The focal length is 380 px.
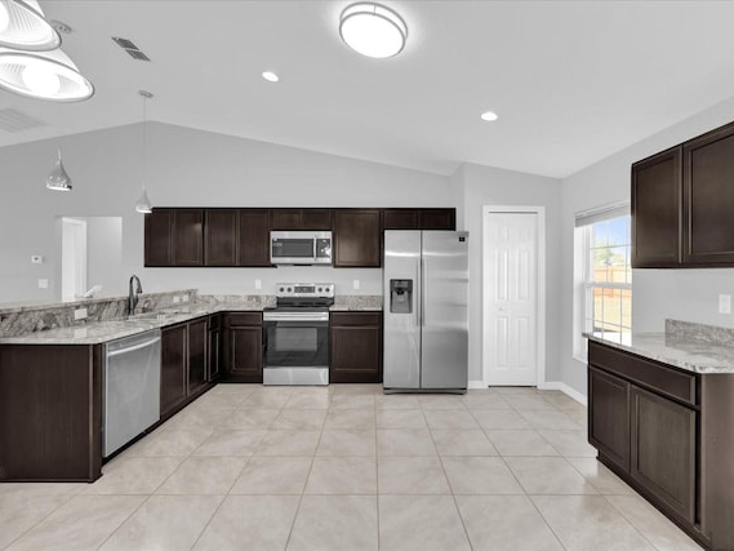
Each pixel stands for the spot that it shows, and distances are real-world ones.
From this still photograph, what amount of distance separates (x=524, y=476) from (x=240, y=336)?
352 cm

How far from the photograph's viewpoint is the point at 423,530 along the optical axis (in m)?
1.97

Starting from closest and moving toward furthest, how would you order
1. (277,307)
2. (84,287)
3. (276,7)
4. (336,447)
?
(276,7)
(336,447)
(277,307)
(84,287)

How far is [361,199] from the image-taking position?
17.2 feet

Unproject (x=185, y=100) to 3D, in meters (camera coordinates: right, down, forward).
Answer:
(-2.04, -1.98, 4.29)

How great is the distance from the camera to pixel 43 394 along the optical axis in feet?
8.23

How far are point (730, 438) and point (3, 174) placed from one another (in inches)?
317

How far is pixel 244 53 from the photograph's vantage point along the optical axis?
2.99 metres

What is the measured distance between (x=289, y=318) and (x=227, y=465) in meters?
2.07

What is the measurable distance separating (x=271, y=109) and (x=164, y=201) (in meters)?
2.34

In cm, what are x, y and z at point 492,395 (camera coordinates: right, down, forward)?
(142, 136, 421)

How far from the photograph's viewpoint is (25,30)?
153 centimetres

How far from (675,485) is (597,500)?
45 centimetres

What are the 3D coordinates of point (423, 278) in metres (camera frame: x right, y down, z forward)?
(0.65, 0.03, 4.26)

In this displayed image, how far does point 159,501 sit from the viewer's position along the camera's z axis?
228 centimetres

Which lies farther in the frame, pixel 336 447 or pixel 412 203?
pixel 412 203

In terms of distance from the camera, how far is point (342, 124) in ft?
13.3

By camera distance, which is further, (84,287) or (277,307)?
(84,287)

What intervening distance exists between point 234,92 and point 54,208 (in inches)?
141

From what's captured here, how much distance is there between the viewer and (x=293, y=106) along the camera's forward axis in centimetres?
384

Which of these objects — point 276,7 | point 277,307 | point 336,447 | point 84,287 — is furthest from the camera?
point 84,287

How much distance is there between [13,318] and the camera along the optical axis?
8.44ft

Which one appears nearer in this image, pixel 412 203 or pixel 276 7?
pixel 276 7
